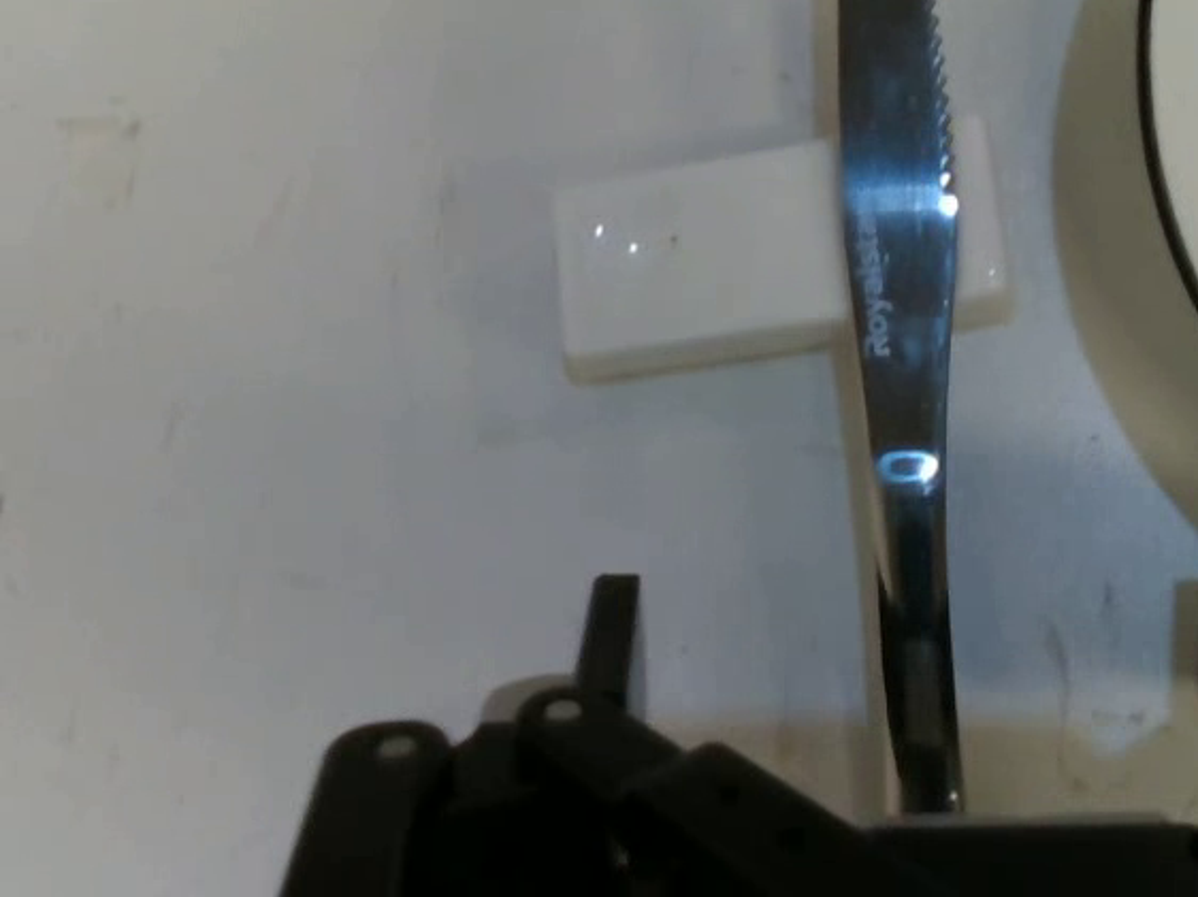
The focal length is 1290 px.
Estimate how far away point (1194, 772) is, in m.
0.197
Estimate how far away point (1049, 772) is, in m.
0.202
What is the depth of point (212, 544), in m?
0.238
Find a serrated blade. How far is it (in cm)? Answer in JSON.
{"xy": [892, 99], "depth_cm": 21.0}
